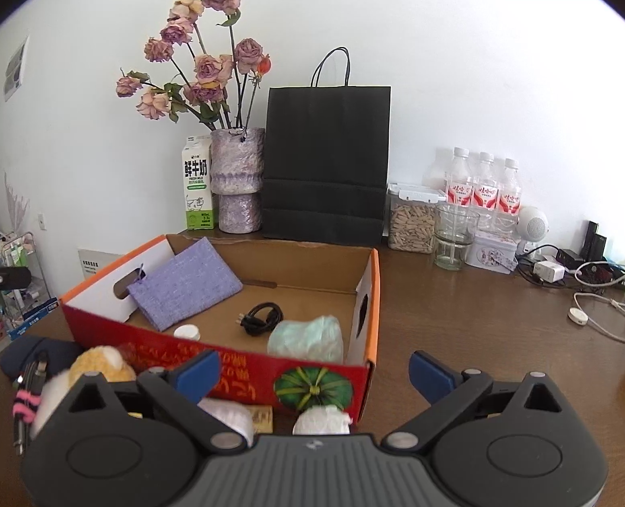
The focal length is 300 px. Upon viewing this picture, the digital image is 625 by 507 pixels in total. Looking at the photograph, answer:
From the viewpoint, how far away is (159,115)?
0.532 meters

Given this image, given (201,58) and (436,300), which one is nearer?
(436,300)

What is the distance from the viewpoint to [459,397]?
0.067 metres

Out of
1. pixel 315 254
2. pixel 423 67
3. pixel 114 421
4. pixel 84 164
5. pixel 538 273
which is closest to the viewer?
pixel 114 421

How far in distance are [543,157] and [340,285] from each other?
0.592m

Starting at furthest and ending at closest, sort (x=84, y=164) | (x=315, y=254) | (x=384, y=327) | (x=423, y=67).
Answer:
(x=84, y=164) → (x=423, y=67) → (x=315, y=254) → (x=384, y=327)

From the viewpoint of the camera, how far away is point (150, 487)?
1.34 inches

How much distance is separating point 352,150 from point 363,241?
0.183 meters

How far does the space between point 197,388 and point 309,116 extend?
0.570 m

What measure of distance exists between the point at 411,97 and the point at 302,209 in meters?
0.357

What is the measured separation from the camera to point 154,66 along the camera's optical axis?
69.1cm

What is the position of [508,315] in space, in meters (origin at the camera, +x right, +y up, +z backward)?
(0.293, -0.086, -0.369)

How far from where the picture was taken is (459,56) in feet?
1.679

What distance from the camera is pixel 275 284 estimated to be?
17.22 inches

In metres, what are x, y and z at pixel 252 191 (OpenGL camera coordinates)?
(-0.132, 0.138, -0.646)

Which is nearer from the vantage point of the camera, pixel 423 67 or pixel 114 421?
pixel 114 421

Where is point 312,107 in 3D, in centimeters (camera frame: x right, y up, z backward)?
(-0.1, 29.9, -55.7)

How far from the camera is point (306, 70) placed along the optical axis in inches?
24.25

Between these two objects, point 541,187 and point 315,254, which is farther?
point 541,187

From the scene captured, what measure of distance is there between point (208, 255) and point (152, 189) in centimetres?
58.5

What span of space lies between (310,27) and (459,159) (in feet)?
1.534

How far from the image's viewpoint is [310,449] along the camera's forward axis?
50mm

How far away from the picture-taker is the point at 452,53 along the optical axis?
51.4 centimetres
